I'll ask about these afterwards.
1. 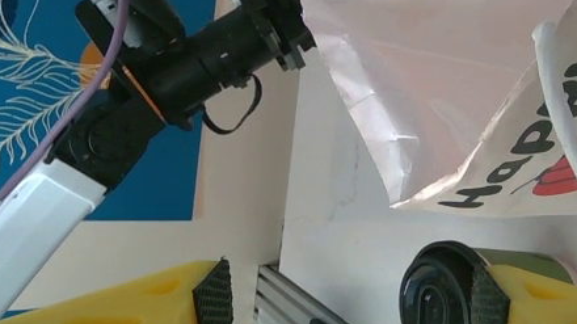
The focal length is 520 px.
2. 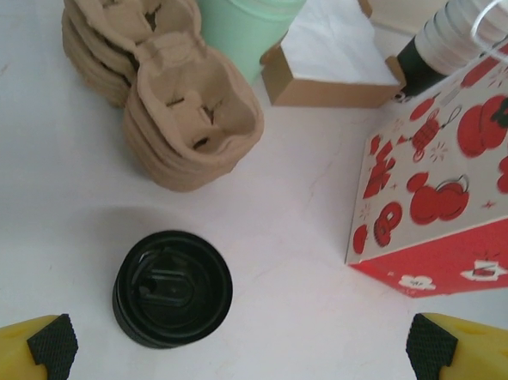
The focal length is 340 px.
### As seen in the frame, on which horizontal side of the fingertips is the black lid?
Left.

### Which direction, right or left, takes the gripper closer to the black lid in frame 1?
Right.

